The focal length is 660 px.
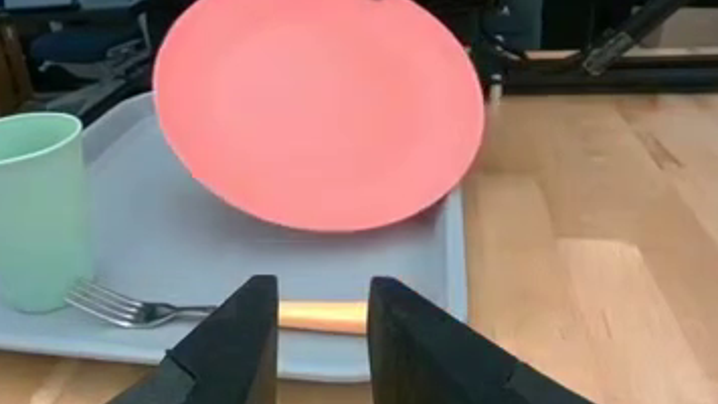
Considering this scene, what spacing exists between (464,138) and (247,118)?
0.546 ft

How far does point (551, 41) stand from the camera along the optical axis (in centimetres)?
132.2

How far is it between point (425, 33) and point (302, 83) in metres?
0.107

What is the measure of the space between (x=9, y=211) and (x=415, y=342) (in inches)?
14.39

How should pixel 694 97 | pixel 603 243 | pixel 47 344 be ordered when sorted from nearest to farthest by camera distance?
pixel 47 344
pixel 603 243
pixel 694 97

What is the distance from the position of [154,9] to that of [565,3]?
56.91 inches

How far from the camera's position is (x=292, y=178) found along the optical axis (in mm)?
495

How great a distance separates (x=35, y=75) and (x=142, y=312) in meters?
3.243

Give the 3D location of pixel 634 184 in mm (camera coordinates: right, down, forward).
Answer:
(223, -15, 575)

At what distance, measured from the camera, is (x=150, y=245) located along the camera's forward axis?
0.493 m

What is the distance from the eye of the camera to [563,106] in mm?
763

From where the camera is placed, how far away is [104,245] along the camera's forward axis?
19.40 inches

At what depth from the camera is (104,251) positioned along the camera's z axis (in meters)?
0.484

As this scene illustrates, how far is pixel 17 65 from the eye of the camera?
3.102 meters

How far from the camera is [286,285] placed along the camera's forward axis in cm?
44.6

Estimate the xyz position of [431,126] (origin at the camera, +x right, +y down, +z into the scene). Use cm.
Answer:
(5.4, -5.9, 51.9)

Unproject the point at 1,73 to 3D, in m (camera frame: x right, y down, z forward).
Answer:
(-1.762, -0.635, 2.995)

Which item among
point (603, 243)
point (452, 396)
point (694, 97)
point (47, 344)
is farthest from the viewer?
point (694, 97)

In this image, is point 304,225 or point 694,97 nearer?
point 304,225

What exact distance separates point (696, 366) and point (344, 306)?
18.7cm

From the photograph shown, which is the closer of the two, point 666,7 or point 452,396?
point 452,396

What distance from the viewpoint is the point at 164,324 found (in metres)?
0.411

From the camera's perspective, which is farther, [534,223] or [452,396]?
[534,223]
